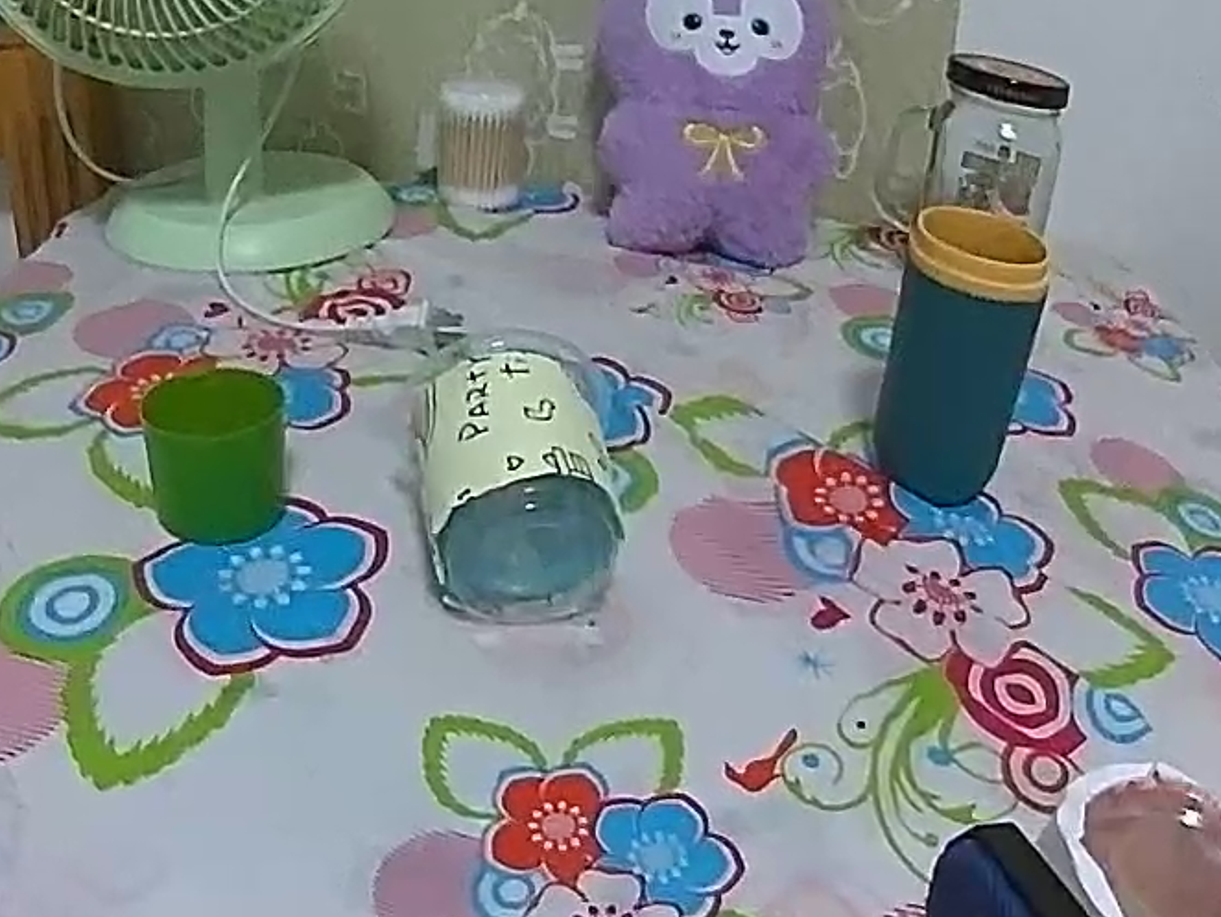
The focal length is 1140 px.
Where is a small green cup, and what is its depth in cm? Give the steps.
Pixel: (213, 454)
Edge pixels: (146, 453), (284, 453)
Size in the image = 284 - 146 = 138 px
True size ≈ 4.9 cm
Depth = focal length × true size / size in the image = 1140 × 4.9 / 138 = 40.5 cm
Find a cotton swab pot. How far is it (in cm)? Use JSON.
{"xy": [480, 146], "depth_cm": 68.9}
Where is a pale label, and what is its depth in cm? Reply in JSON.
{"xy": [511, 462], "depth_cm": 33.9}
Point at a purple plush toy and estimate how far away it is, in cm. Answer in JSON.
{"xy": [716, 91], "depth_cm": 60.1}
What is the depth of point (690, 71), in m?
0.603
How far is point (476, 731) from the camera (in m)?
0.330
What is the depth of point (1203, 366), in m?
0.569
